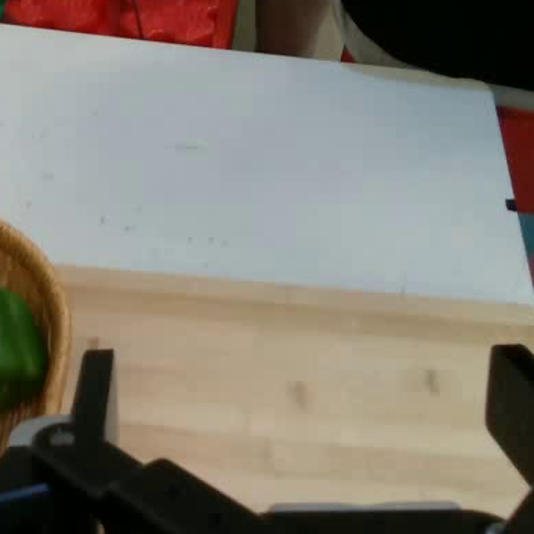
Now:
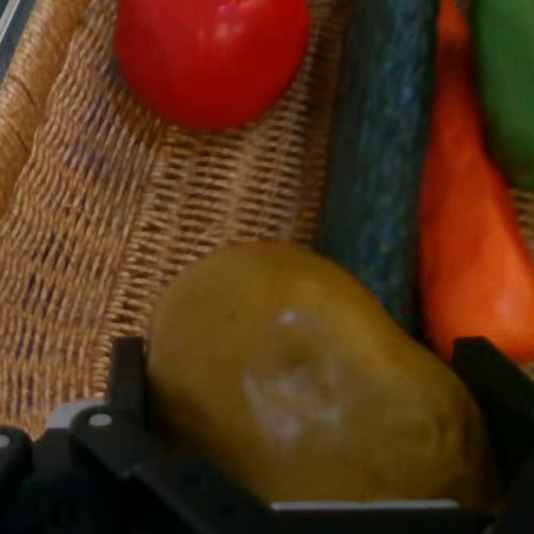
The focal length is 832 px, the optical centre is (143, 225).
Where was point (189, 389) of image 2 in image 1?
out of view
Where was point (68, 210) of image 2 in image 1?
out of view
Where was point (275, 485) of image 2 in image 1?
out of view
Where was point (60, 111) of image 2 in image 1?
out of view
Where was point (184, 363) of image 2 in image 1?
out of view
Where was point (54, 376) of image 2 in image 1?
out of view
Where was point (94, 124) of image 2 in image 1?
out of view
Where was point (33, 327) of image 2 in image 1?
out of view
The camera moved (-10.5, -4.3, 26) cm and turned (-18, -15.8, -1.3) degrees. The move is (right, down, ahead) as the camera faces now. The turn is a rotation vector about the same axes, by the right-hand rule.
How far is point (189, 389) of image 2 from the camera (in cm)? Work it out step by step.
Match in image 1: out of view, so can't triangulate
Estimated depth ≈ 15.9 cm
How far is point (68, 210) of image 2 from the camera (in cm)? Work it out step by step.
Match in image 1: out of view, so can't triangulate
Estimated depth ≈ 34.7 cm
